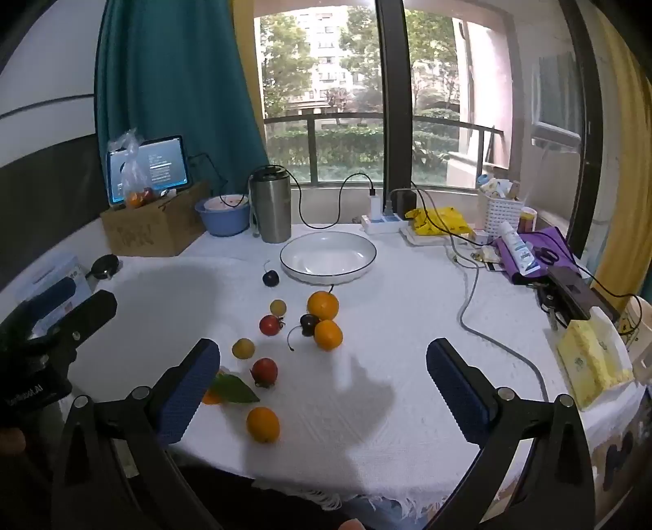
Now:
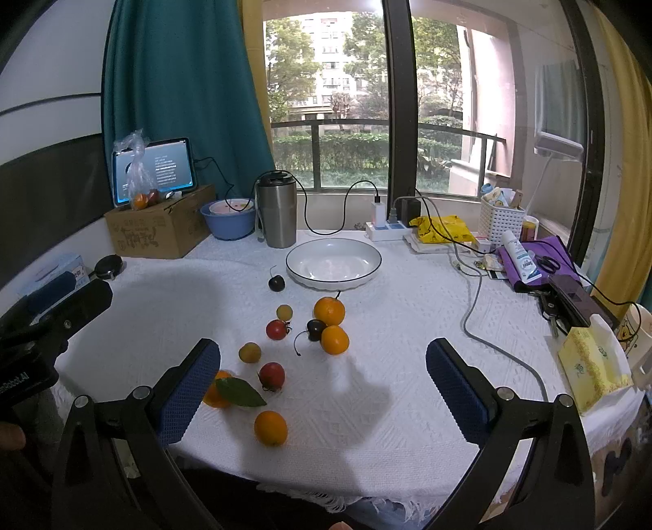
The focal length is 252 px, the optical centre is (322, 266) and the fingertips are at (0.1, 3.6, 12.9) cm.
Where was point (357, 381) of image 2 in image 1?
[351, 376]
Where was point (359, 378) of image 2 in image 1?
[353, 372]
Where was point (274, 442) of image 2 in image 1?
[267, 439]
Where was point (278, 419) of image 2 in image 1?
[270, 415]
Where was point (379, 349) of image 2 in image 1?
[374, 342]
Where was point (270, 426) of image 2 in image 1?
[262, 422]
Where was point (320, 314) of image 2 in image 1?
[314, 308]
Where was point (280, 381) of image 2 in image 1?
[272, 377]
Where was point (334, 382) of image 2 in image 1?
[328, 377]
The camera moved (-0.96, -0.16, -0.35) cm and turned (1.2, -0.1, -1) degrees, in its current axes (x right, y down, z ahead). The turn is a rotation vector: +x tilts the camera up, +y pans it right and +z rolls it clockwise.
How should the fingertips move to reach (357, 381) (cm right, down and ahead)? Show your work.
In image 1: (351, 376)
Lens distortion: small
Corrected for the turn = (351, 376) rotated by (-1.2, 0.1, 1) degrees = (350, 383)
Parallax in x = 350 - 357 = -7 px, too small to triangulate
Depth by eye ≈ 26.1 cm
Right of the camera ≈ 4.0 cm
Down from the camera ≈ 13.0 cm
Offset = (right, down, depth) - fingertips = (4.0, 13.0, 26.1) - (0.1, 3.6, 12.9) = (3.9, 9.4, 13.2) cm
If I closed now, would that point be between the fingertips? no
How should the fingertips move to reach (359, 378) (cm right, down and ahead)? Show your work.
In image 1: (353, 372)
Lens distortion: small
Corrected for the turn = (353, 372) rotated by (-1.2, 0.1, 1) degrees = (352, 379)
Parallax in x = 352 - 359 = -7 px, too small to triangulate
Depth by eye ≈ 26.5 cm
Right of the camera ≈ 4.3 cm
Down from the camera ≈ 12.8 cm
Offset = (right, down, depth) - fingertips = (4.3, 12.8, 26.5) - (0.1, 3.6, 12.9) = (4.2, 9.2, 13.6) cm
If I closed now, would that point be between the fingertips? no
